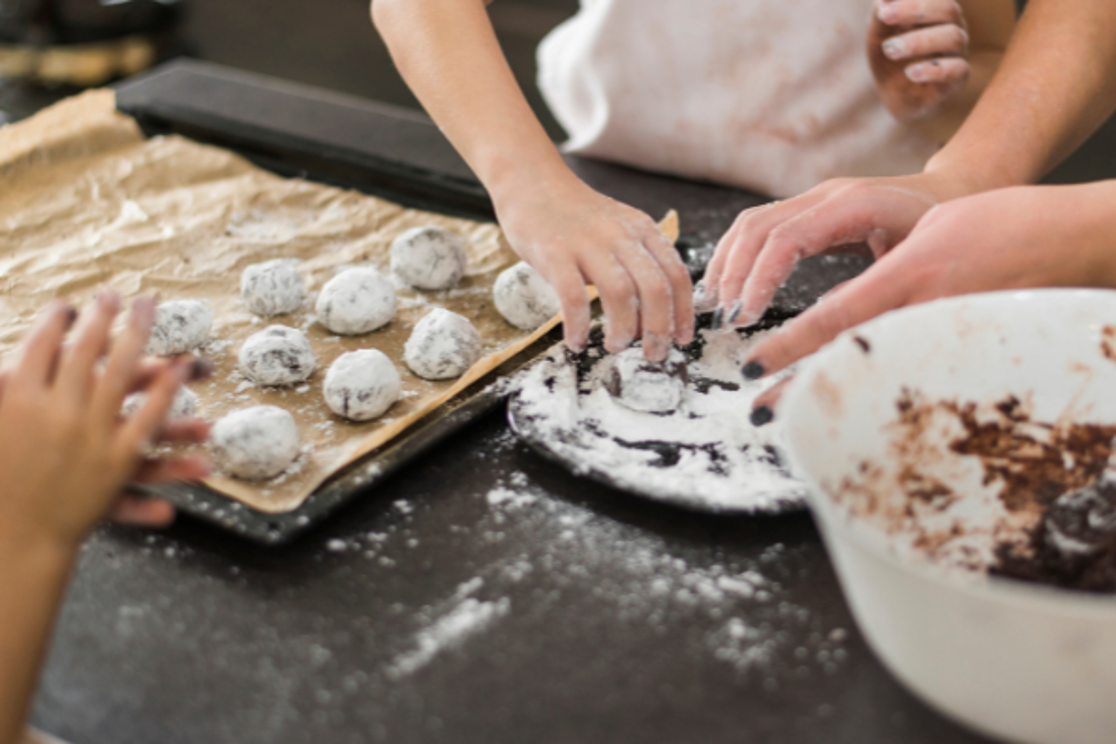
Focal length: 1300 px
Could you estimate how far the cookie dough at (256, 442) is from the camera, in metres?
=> 0.54 metres
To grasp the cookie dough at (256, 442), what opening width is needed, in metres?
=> 0.04 metres
